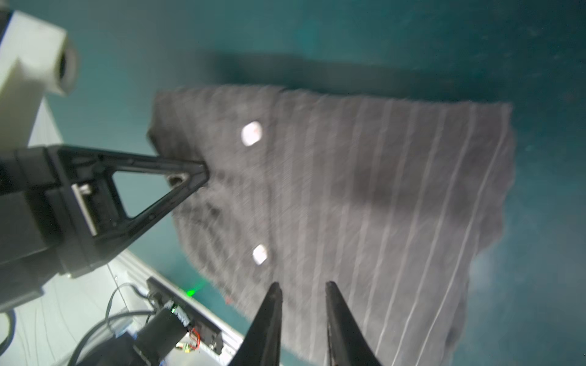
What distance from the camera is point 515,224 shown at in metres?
0.111

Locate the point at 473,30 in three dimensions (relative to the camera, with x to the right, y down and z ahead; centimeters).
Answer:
(8.1, -6.3, 9.4)

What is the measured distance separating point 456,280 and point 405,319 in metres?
0.037

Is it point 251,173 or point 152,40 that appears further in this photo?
point 152,40

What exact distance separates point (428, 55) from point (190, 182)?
6.35 inches

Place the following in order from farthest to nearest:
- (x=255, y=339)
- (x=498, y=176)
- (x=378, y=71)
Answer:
(x=378, y=71) > (x=498, y=176) > (x=255, y=339)

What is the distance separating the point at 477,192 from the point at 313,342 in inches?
5.51

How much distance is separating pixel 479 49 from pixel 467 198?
65 mm

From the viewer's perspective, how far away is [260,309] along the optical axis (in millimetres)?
74

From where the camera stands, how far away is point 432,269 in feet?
0.349

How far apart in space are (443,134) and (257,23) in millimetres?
130

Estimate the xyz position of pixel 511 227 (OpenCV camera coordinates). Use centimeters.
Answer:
(11.8, 2.6, 11.2)

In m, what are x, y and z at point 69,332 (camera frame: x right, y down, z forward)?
(-0.582, 0.370, 0.526)

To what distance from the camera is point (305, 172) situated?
0.387 ft

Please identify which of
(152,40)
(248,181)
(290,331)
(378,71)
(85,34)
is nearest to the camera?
(378,71)

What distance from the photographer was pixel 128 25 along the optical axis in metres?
0.200

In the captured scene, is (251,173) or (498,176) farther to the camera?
(251,173)

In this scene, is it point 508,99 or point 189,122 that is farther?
point 189,122

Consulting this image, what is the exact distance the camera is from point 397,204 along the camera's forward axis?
104mm

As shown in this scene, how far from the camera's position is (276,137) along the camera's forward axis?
0.394 feet

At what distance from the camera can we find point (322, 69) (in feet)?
0.425

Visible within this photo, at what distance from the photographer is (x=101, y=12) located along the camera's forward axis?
0.214m
